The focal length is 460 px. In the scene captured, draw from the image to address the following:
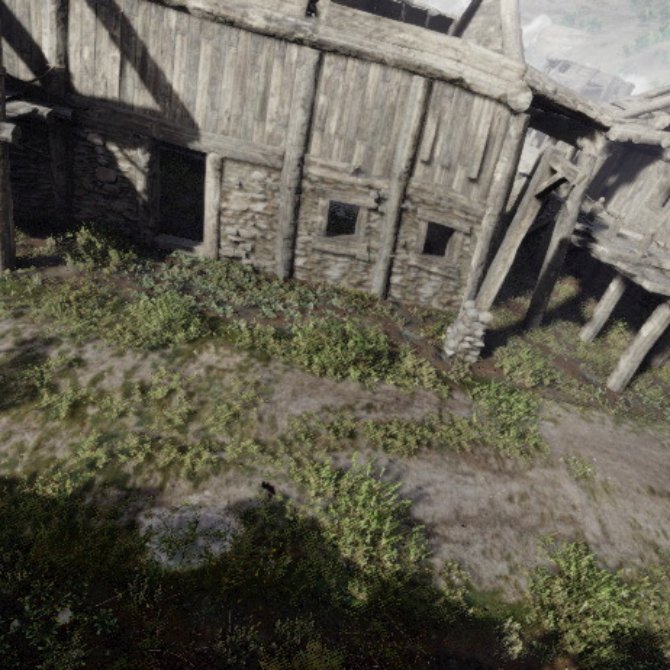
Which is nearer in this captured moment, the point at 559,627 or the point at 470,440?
the point at 559,627

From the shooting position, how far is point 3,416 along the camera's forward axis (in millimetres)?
6552

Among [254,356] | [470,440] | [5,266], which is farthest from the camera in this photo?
[5,266]

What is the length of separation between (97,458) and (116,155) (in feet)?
23.0

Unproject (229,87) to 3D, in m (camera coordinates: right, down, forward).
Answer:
(-2.14, -5.16, 9.73)

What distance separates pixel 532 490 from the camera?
7.58 metres

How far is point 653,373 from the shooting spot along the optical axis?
41.4 feet

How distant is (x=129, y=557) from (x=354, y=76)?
9349 millimetres

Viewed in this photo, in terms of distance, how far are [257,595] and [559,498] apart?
5106mm

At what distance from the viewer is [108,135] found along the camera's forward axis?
10.2m

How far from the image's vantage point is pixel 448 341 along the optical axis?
10501 mm

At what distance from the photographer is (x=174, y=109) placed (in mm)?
9926

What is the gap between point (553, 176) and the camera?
7.94 m

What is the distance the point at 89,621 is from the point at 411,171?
9670mm

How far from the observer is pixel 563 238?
36.9 feet

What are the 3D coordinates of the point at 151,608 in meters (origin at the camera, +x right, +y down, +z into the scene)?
(-1.91, 2.89, 5.20)

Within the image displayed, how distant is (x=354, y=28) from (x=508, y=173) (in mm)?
4539

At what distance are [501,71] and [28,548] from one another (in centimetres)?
1127

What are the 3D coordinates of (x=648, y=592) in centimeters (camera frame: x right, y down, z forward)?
(451, 368, 638)

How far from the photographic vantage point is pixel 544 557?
21.4ft

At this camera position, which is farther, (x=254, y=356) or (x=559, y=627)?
(x=254, y=356)

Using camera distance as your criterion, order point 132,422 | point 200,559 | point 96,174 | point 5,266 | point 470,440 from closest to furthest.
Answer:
point 200,559
point 132,422
point 470,440
point 5,266
point 96,174

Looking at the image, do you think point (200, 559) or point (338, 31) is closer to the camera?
point (200, 559)
